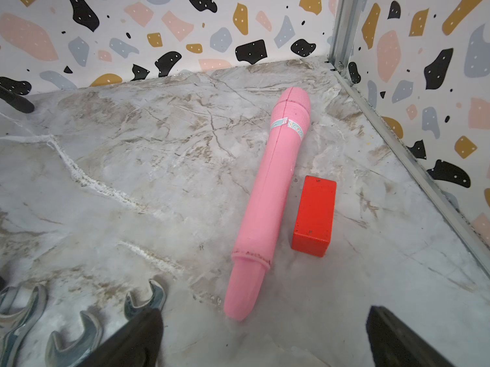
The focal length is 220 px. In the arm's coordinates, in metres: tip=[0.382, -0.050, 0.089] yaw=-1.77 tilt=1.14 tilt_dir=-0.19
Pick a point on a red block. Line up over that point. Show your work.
Red block: at (314, 216)
Going straight down, the gripper lands at: (270, 342)
Error right in the image ≈ 0.036 m
Error up in the image ≈ 0.078 m
Image right, in the arm's axes = (cos(yaw), sin(yaw)) = (cos(-1.77), sin(-1.77)) = (-0.198, -0.980)
Image up, in the arm's axes = (-sin(yaw), cos(yaw)) = (0.980, -0.198)
Move = error right * image right + error up * image up = 0.036 * (-0.198, -0.980) + 0.078 * (0.980, -0.198) = (0.069, -0.051) m
New position = tip + move = (0.382, -0.050) + (0.069, -0.051) = (0.451, -0.101) m
Length of the move = sqrt(0.069^2 + (-0.051)^2) = 0.086 m
Lined up already (within 0.02 m)? 0.086 >= 0.02, so no
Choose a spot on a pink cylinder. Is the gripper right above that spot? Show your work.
Pink cylinder: at (272, 202)
Going straight down, the gripper lands at: (270, 342)
Error right in the image ≈ 0.003 m
Error up in the image ≈ 0.086 m
Image right, in the arm's axes = (cos(yaw), sin(yaw)) = (cos(-1.77), sin(-1.77)) = (-0.198, -0.980)
Image up, in the arm's axes = (-sin(yaw), cos(yaw)) = (0.980, -0.198)
Move = error right * image right + error up * image up = 0.003 * (-0.198, -0.980) + 0.086 * (0.980, -0.198) = (0.084, -0.020) m
New position = tip + move = (0.382, -0.050) + (0.084, -0.020) = (0.466, -0.070) m
Length of the move = sqrt(0.084^2 + (-0.020)^2) = 0.086 m
Lined up (within 0.02 m)? 0.086 >= 0.02, so no
